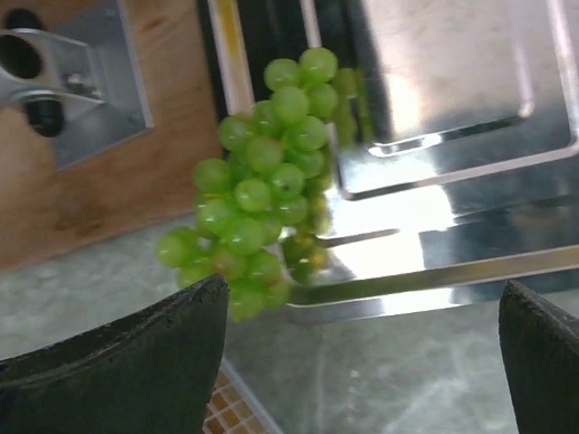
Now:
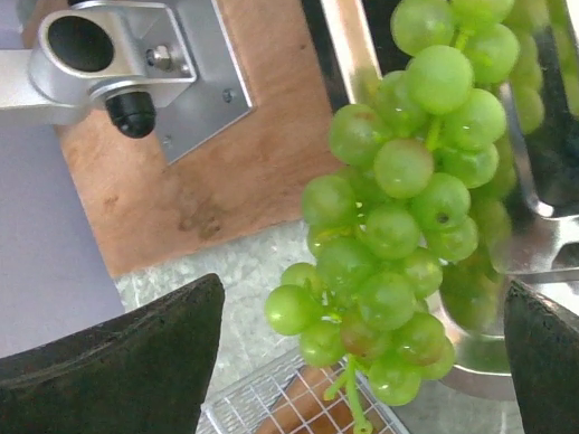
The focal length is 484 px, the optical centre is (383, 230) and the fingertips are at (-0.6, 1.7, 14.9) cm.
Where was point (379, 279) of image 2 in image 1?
[242, 221]
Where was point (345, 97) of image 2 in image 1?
[228, 119]
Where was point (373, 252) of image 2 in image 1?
[239, 206]
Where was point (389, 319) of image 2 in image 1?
[246, 246]
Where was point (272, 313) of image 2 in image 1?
[161, 250]
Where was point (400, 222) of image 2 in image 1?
[259, 187]
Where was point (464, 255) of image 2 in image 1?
[297, 220]
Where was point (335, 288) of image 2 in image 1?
[211, 229]
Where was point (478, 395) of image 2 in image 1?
[302, 325]
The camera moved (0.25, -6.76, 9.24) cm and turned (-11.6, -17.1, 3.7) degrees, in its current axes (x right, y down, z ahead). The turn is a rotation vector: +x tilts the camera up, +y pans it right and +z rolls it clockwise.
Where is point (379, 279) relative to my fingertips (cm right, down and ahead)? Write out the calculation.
In image 1: (242, 221)
Lens distortion: small
Without the rotation = (242, 221) rotated by (11.6, 17.1, -3.7) degrees = (386, 127)
Disparity in y = 127 - 279 = -152 px
Pixels from centre = 127 - 230 = -103 px
Depth = (focal length * move down - pixels from centre * move ahead) / disparity = (484 * (-6.76) - (-103) * 9.24) / (-152) = (-3271.84 - (-951.72)) / (-152) = -2320.12 / (-152) = 15.3 cm
Right of the camera = (x - centre x) * depth / focal length = (379 - 383) * 15.3 / 484 = -0.1 cm
Down from the camera = (y - centre y) * depth / focal length = (279 - 230) * 15.3 / 484 = 1.5 cm
Offset = (right, down, depth) - fingertips = (-0.1, 1.5, 15.3) - (-0.6, 1.7, 14.9) = (0.5, -0.2, 0.4) cm
If I closed now, would that point be between the fingertips? yes
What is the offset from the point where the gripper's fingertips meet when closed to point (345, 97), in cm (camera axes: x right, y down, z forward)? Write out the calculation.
In image 1: (228, 119)
Lens distortion: small
Without the rotation = (228, 119) rotated by (11.6, 17.1, -3.7) degrees = (363, 24)
Disparity in y = 24 - 97 = -73 px
Pixels from centre = 24 - 230 = -206 px
Depth = (focal length * move down - pixels from centre * move ahead) / disparity = (484 * (-6.76) - (-206) * 9.24) / (-73) = (-3271.84 - (-1903.44)) / (-73) = -1368.4 / (-73) = 18.7 cm
Right of the camera = (x - centre x) * depth / focal length = (345 - 383) * 18.7 / 484 = -1.5 cm
Down from the camera = (y - centre y) * depth / focal length = (97 - 230) * 18.7 / 484 = -5.1 cm
Offset = (right, down, depth) - fingertips = (-1.5, -5.1, 18.7) - (-0.6, 1.7, 14.9) = (-0.9, -6.8, 3.8) cm
If I closed now, would that point be between the fingertips? no
